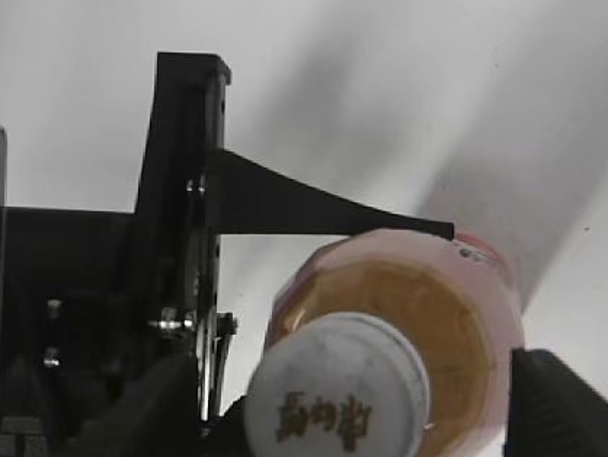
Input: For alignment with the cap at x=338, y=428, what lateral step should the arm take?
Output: left by 0.003 m
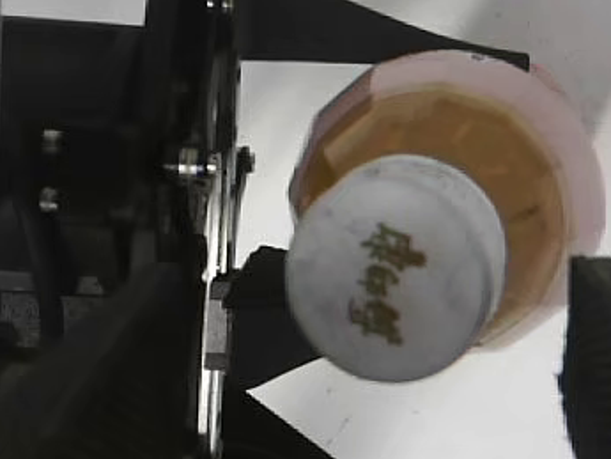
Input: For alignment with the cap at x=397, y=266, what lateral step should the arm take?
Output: right by 0.003 m
